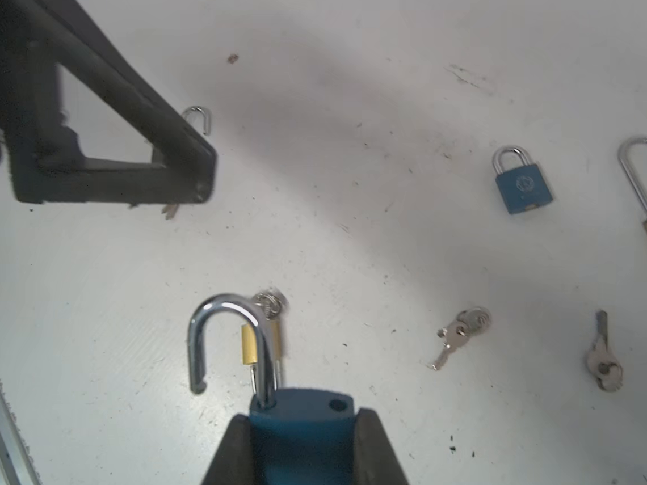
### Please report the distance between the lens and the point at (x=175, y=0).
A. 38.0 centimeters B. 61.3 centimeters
A

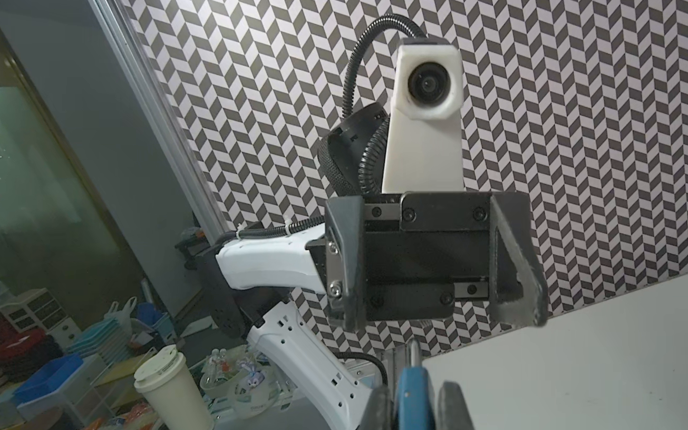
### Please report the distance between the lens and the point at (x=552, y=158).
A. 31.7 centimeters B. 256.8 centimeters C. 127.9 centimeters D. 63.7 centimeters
D

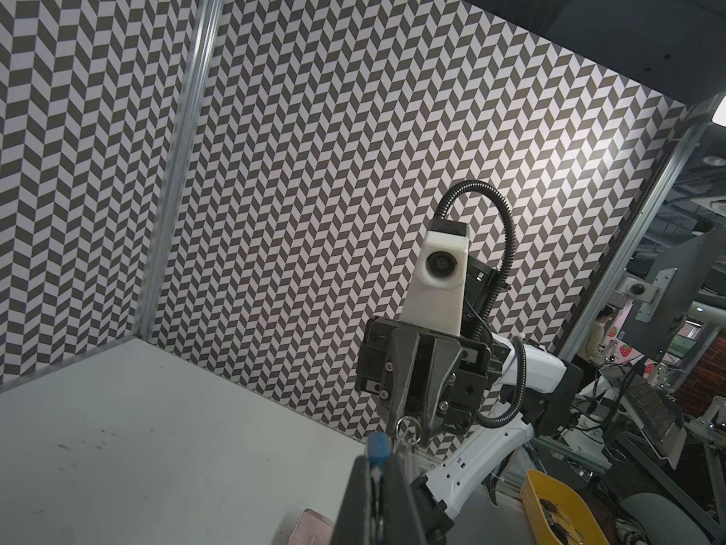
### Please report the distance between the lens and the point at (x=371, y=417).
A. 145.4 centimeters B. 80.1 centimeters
B

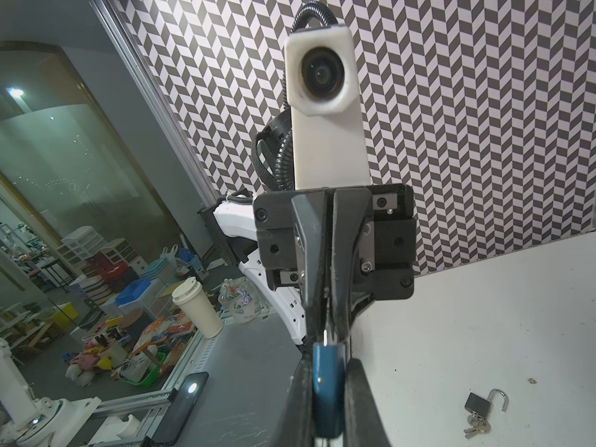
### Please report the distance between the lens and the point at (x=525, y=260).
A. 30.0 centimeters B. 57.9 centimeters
B

